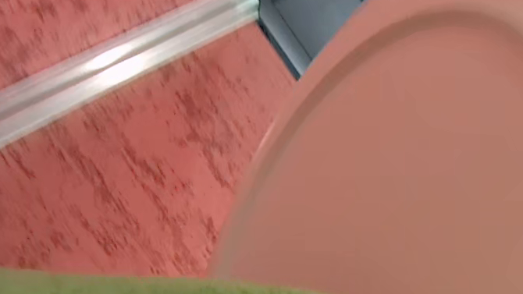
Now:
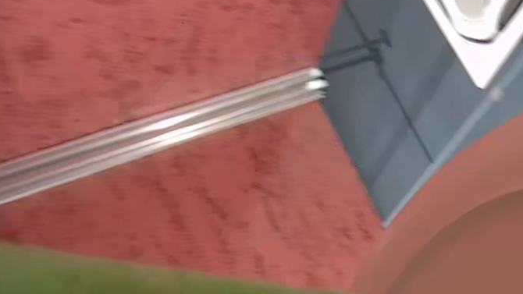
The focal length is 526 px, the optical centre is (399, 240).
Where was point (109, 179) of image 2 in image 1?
[13, 154]
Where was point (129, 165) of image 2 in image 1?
[33, 132]
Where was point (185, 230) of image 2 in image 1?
[115, 201]
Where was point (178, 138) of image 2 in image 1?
[86, 92]
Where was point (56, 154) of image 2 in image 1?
out of view
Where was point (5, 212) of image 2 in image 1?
out of view
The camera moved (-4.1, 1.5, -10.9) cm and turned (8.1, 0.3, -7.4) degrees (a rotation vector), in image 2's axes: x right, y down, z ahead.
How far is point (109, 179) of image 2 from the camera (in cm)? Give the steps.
In image 1: (13, 154)
Lens distortion: small, but non-square pixels can throw off triangulation
Depth by eye: about 73.5 cm
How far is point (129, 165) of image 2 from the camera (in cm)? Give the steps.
In image 1: (33, 132)
Lens distortion: small, but non-square pixels can throw off triangulation
Depth by eye: about 75.0 cm
